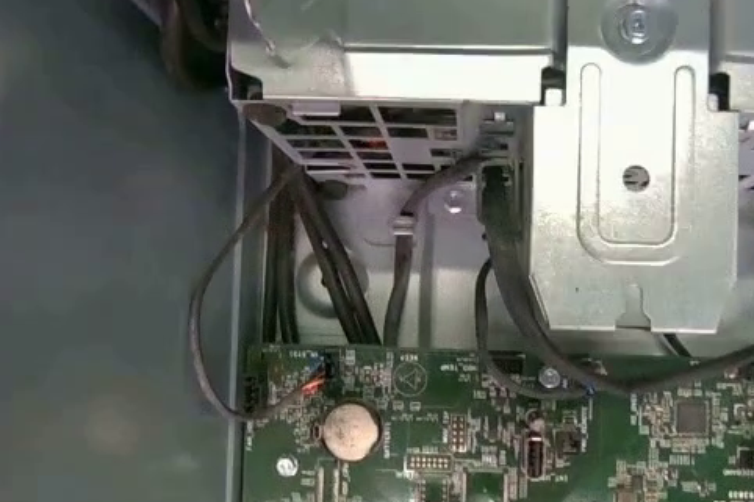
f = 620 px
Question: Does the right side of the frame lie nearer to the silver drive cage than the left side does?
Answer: yes

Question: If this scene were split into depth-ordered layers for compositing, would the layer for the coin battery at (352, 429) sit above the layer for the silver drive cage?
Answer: no

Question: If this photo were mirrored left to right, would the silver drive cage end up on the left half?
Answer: yes

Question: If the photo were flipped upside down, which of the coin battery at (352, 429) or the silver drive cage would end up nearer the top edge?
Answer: the coin battery

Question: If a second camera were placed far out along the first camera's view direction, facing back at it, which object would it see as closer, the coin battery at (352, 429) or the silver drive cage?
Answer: the coin battery

